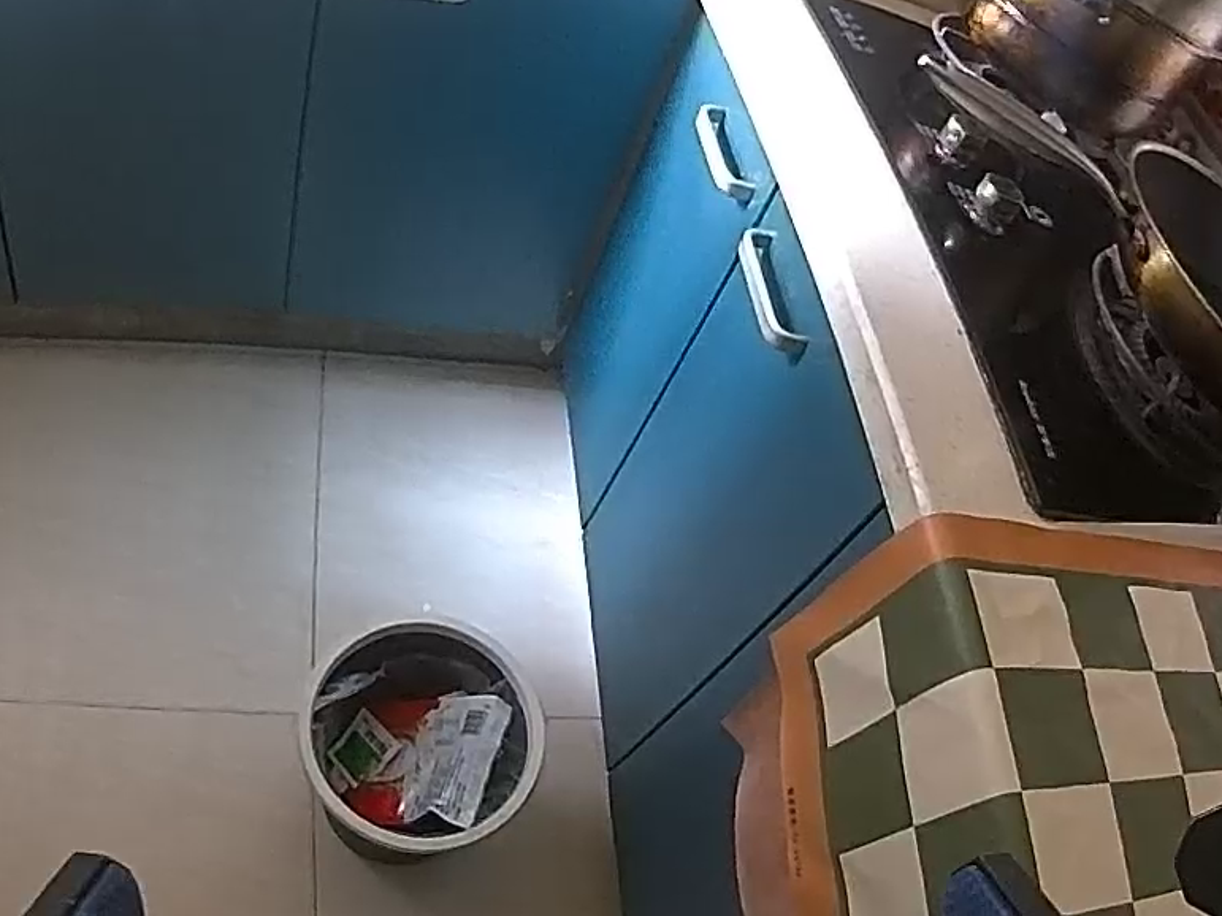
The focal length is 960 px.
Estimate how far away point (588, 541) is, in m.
1.253
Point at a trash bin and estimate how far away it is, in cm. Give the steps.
Position in the image: (427, 653)
Endpoints: (378, 627), (465, 844)
Apparent size = √((465 - 378)² + (844 - 627)²) = 234 px
Physical size ≈ 24.1 cm
Depth = focal length · physical size / apparent size = 960 · 24.1 / 234 = 98.9 cm
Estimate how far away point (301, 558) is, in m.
1.256
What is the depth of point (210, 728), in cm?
111.6
